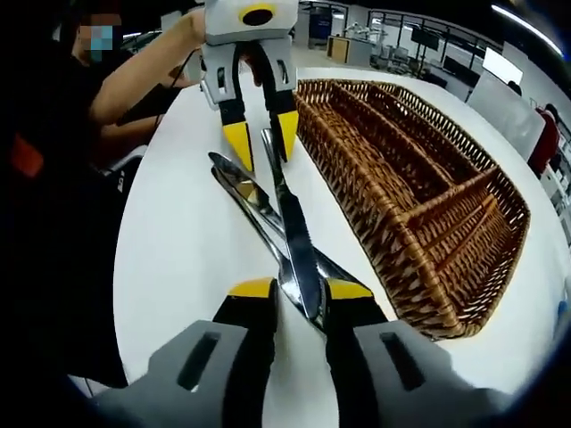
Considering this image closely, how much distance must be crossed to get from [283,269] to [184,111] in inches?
14.63

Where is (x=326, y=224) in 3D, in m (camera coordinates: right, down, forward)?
(0.026, 0.021, 0.156)

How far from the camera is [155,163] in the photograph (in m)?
0.211

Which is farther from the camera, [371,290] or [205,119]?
[205,119]

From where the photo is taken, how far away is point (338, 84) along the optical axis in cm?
26.9

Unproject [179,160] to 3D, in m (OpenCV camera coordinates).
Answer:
(-0.151, -0.052, 0.212)

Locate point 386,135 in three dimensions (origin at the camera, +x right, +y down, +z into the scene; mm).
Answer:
(105, -74, 190)

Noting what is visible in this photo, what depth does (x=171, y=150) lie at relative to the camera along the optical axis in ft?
0.748

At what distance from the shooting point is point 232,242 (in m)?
0.144

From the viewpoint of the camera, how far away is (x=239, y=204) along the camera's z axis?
16.7cm

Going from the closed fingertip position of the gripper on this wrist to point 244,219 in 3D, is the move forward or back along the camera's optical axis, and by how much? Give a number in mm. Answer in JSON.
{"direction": "forward", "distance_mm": 30}

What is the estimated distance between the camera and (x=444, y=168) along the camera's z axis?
19.1 centimetres

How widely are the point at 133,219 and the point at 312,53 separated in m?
5.842

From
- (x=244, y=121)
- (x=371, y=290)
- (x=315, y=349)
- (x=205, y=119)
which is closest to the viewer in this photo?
(x=315, y=349)

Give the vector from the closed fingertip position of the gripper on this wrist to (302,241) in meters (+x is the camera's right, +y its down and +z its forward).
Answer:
(-0.005, -0.025, 0.010)

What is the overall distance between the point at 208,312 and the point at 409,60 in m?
5.084

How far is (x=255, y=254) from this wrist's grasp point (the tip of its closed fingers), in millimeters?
45

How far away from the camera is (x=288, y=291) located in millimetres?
119

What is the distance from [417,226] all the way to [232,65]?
0.213 metres

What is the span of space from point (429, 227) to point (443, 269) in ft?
0.141

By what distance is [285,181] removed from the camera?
0.601ft

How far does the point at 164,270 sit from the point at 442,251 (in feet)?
0.808

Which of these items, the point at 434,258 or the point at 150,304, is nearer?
the point at 150,304

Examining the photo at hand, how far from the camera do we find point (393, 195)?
0.167m

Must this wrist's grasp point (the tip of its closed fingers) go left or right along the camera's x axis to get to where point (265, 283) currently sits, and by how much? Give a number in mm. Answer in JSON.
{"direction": "left", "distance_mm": 28}

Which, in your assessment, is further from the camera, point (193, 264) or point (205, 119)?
point (205, 119)

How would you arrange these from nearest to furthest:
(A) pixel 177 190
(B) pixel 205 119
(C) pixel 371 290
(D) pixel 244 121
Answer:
(C) pixel 371 290
(D) pixel 244 121
(A) pixel 177 190
(B) pixel 205 119
